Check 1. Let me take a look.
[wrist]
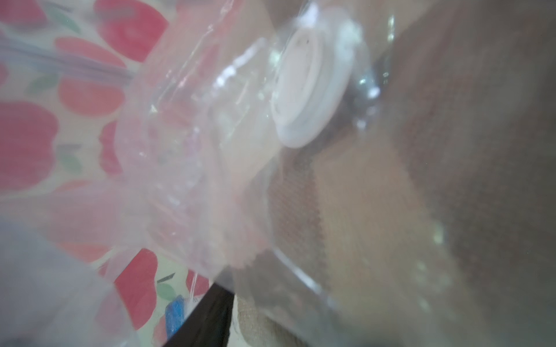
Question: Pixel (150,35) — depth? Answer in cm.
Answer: It's roughly 45.0 cm from the lens.

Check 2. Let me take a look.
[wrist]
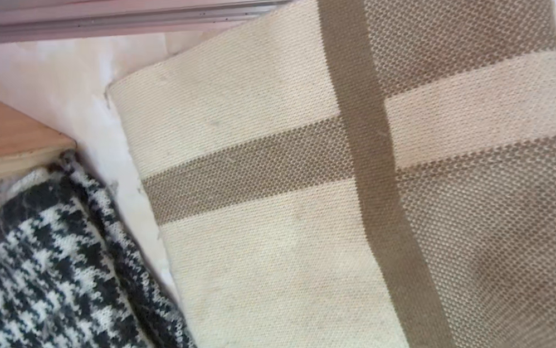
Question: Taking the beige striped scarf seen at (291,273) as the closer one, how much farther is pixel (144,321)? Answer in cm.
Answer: That's about 6.2 cm.

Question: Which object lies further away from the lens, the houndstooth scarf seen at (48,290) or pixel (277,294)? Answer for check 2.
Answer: The houndstooth scarf seen at (48,290), I'd say.

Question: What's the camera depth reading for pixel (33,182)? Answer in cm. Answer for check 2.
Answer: Estimated at 26.4 cm.

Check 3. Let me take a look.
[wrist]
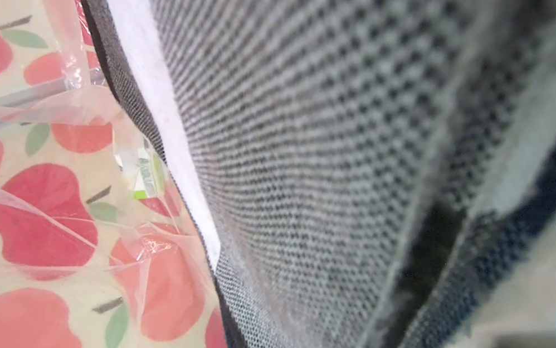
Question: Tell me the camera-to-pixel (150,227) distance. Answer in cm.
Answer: Approximately 68.7 cm.

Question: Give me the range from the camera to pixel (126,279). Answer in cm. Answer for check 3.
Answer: 65.1 cm, roughly.

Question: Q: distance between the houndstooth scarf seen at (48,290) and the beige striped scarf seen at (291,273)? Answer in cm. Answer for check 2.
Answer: Roughly 17.5 cm in a straight line.

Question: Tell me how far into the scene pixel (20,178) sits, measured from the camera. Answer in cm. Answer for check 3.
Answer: Its depth is about 66.7 cm.

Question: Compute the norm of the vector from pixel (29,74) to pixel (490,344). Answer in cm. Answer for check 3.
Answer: Straight line: 75.9 cm.

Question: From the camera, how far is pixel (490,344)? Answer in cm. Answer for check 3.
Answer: About 9.3 cm.

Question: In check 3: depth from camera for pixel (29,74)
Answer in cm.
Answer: The camera is 65.7 cm from pixel (29,74).

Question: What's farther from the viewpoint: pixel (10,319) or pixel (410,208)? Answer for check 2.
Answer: Pixel (10,319) is farther.

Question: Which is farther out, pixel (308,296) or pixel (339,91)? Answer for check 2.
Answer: Pixel (308,296), by depth.

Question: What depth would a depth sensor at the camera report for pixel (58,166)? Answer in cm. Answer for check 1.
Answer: I'd say 45.8 cm.

